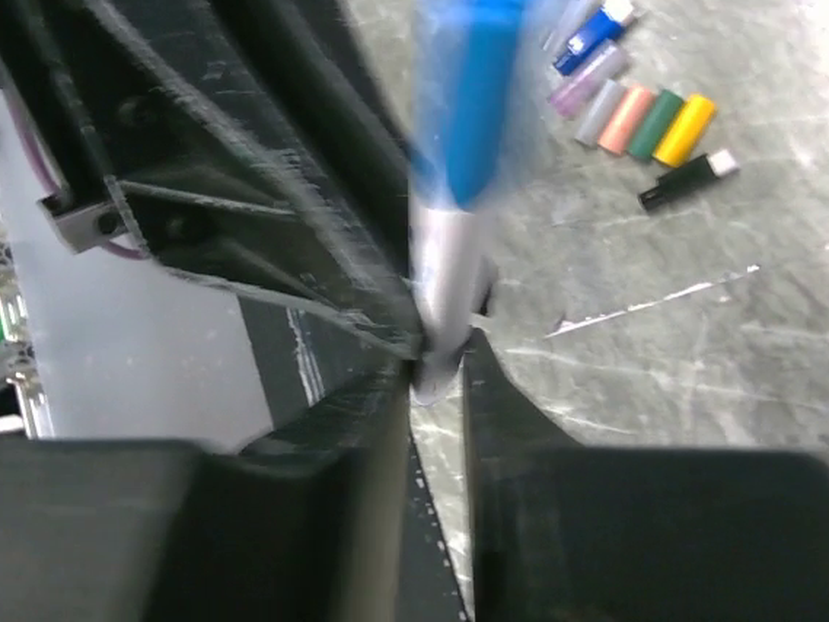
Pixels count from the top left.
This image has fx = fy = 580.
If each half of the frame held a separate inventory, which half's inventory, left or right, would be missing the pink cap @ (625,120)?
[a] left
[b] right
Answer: [a]
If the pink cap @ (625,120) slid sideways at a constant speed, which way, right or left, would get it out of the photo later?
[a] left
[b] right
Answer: [a]
